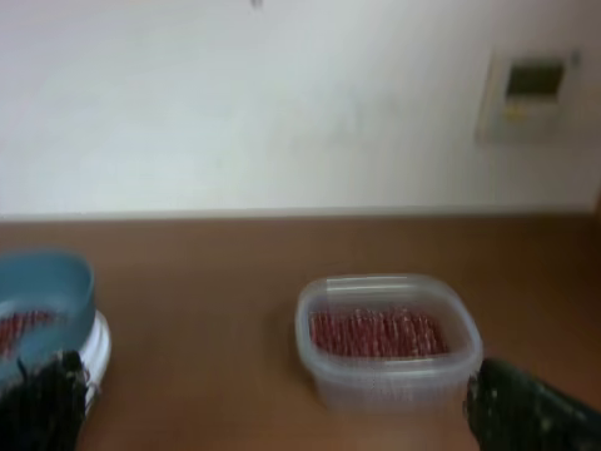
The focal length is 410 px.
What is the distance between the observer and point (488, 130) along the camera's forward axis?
645 mm

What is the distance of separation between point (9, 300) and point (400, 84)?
57.8 cm

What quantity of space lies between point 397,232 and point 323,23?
333 mm

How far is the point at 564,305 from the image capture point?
1.688ft

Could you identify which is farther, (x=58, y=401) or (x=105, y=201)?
(x=105, y=201)

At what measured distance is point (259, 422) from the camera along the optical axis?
369 mm

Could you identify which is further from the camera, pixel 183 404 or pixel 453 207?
pixel 453 207

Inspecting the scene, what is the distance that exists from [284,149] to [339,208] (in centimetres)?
14.4

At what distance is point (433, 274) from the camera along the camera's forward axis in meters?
0.568

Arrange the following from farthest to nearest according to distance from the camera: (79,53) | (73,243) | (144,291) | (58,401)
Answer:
(73,243), (79,53), (144,291), (58,401)

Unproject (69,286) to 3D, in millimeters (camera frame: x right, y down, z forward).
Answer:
(-249, 66, 426)

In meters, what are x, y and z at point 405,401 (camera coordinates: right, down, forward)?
(0.093, 0.157, 0.366)

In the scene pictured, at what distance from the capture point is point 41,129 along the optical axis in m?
0.615

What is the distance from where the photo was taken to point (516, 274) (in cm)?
56.7

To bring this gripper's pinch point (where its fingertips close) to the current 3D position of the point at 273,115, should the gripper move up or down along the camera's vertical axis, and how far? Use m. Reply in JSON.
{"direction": "up", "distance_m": 0.203}

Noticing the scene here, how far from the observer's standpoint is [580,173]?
69.8 centimetres

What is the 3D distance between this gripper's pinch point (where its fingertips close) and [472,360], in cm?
29.9

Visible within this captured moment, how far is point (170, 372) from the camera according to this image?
1.362 ft

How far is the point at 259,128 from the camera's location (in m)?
0.634

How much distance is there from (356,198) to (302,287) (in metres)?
0.228

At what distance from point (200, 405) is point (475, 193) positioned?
55.9 cm

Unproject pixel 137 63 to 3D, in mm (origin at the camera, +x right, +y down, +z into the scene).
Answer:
(-237, -235, 575)

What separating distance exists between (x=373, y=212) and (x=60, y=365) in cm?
66.1

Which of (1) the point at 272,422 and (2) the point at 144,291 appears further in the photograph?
(2) the point at 144,291

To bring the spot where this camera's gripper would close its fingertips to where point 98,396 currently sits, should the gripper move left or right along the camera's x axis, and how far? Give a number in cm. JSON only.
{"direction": "left", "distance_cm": 19.4}

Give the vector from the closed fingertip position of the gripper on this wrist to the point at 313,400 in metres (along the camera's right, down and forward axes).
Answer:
(0.017, 0.133, 0.297)

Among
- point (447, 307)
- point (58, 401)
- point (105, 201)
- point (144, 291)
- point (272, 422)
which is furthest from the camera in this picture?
point (105, 201)
